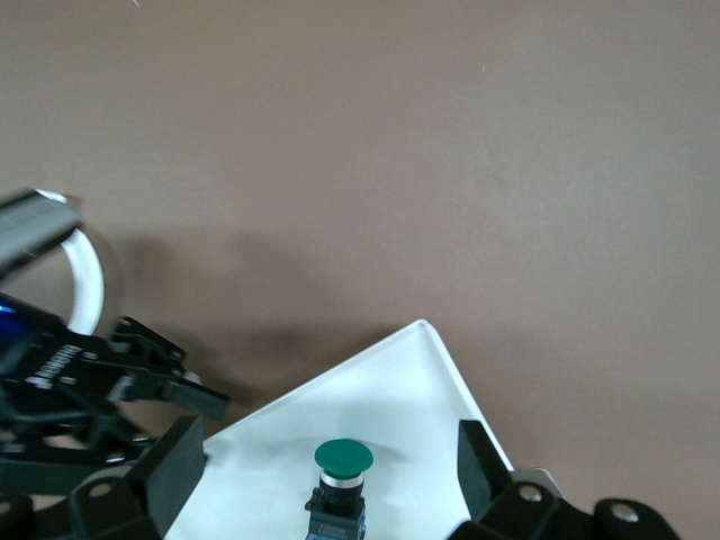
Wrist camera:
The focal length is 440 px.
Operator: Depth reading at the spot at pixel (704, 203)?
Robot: 33.6 cm
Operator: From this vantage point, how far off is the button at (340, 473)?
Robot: 28.3 cm
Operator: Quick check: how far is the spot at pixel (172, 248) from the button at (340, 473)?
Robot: 25.6 cm
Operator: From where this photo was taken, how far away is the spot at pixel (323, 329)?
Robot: 38.6 cm
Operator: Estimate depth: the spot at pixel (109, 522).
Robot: 9.5 cm
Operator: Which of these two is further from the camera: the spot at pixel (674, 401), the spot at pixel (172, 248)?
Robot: the spot at pixel (172, 248)
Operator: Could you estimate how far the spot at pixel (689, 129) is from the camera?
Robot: 33.6 cm
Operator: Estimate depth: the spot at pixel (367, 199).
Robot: 37.7 cm
